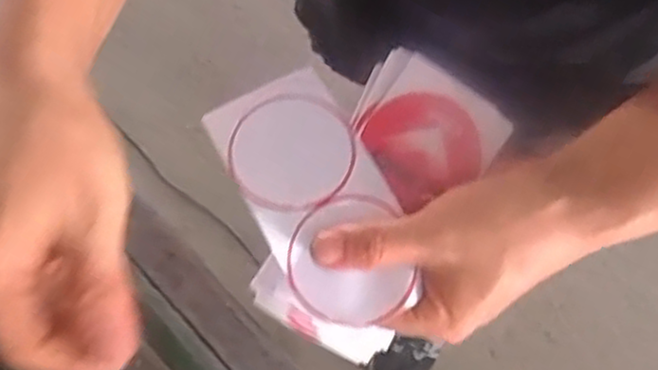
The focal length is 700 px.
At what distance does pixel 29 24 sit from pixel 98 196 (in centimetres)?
8.2

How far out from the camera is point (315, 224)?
1.214ft

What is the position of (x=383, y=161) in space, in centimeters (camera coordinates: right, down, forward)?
(3.0, -1.3, 38.1)

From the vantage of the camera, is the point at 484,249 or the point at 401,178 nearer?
the point at 484,249

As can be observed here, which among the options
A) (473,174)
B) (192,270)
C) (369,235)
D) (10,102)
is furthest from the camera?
(192,270)

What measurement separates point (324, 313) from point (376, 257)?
43mm

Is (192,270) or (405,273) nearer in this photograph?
(405,273)

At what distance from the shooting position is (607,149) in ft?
1.177

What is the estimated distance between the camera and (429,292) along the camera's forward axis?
1.184ft

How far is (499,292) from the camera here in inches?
13.79

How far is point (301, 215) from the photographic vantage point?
0.370m

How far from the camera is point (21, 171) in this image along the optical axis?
29.9cm

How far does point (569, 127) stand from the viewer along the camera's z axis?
0.530m

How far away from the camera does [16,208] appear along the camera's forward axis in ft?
0.977

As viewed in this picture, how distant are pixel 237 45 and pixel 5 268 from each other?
1371mm

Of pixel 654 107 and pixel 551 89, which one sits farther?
pixel 551 89

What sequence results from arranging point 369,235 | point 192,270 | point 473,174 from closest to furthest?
point 369,235 → point 473,174 → point 192,270

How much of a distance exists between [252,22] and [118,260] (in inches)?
54.60

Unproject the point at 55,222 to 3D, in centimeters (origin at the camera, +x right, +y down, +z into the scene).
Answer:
(-11.8, 1.6, 30.5)

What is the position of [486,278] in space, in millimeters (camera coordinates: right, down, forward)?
(78, 46, 346)

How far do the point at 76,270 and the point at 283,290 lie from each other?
0.118 meters

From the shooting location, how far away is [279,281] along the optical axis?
385mm
